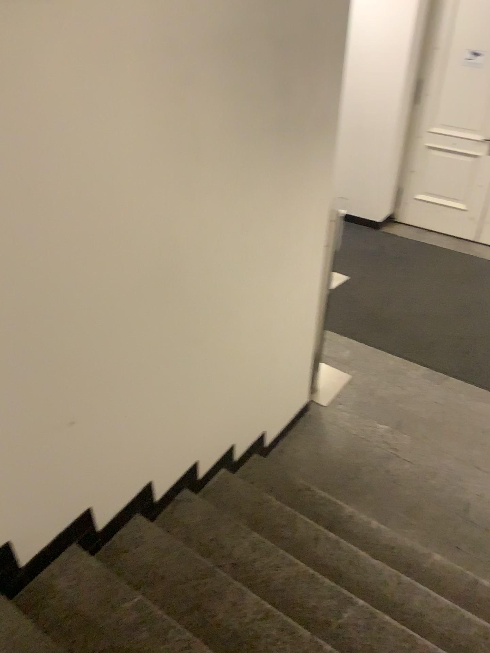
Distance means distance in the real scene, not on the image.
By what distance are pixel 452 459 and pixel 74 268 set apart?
8.81ft

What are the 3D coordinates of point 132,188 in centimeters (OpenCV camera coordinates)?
(-33, -39, 161)

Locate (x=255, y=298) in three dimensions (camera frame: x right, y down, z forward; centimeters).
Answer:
(5, -10, 249)

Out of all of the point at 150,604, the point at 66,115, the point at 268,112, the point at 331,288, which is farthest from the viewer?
the point at 331,288

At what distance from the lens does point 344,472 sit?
3.20m

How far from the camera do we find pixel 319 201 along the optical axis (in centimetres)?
256

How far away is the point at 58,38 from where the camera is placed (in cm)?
126

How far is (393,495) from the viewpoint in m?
3.07

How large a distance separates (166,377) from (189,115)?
97cm

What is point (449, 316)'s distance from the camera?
179 inches

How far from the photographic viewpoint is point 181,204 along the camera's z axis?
5.95 ft

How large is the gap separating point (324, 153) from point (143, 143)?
3.52 feet

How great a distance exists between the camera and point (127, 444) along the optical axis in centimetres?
205

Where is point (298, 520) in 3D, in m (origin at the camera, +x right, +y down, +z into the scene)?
(0.26, 0.96, 2.59)

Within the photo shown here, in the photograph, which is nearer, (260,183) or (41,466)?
(41,466)

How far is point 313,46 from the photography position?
2.17 meters

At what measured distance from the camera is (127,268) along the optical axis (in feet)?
5.61

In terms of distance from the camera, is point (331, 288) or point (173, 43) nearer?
point (173, 43)

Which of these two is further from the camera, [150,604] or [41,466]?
[150,604]

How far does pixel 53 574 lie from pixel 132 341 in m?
0.85

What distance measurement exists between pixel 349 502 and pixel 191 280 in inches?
67.1

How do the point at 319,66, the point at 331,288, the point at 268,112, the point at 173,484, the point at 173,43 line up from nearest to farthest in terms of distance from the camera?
1. the point at 173,43
2. the point at 268,112
3. the point at 319,66
4. the point at 173,484
5. the point at 331,288

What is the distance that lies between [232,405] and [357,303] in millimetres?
2361
